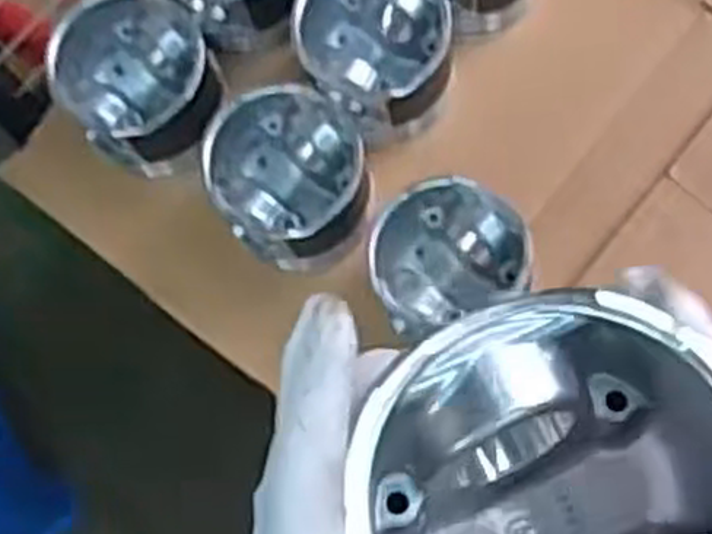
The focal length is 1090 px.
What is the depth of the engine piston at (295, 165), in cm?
81.3
